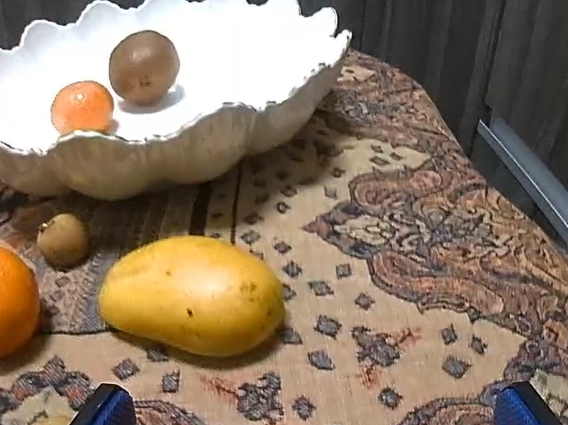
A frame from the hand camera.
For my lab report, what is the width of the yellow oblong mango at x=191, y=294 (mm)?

Roughly 44mm.

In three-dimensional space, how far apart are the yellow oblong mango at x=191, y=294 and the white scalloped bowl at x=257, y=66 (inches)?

It comes to 10in.

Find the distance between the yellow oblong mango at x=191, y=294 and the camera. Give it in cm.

I'd estimate 17cm.

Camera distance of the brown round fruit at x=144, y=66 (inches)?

Depth: 12in.

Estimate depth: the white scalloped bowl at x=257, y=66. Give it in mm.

358mm or so.

